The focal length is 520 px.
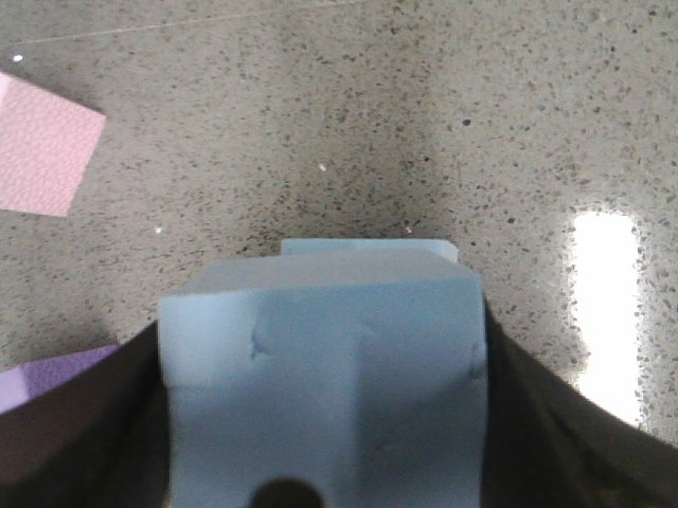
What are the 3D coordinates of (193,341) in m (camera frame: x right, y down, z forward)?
(-0.025, 0.019, 0.089)

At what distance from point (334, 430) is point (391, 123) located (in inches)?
6.78

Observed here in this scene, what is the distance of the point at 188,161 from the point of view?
0.880 ft

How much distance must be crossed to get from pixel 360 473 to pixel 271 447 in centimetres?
1.6

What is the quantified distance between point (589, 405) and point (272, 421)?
5.1cm

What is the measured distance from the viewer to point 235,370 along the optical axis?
8.9cm

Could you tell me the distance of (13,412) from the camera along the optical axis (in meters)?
0.071

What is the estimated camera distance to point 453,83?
0.233 metres

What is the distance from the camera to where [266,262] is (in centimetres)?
11.9

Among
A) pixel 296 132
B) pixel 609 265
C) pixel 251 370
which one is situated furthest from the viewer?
pixel 296 132

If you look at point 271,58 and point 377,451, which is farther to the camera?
point 271,58

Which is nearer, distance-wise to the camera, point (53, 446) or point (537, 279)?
point (53, 446)

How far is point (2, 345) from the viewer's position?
0.952ft

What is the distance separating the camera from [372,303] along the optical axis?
0.297 ft

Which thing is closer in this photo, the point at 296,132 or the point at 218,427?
the point at 218,427

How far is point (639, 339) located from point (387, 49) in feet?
0.534

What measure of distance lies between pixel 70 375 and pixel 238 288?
18.1 cm

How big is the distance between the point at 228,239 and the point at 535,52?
0.164 meters

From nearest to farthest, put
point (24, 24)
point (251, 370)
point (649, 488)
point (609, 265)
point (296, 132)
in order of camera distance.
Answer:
1. point (649, 488)
2. point (251, 370)
3. point (609, 265)
4. point (296, 132)
5. point (24, 24)

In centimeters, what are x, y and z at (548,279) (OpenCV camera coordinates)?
(8.5, 2.0, 21.4)

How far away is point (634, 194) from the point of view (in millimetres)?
208

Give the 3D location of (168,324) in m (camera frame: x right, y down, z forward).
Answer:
(-0.029, 0.016, 0.089)

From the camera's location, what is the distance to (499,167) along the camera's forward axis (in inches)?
8.80
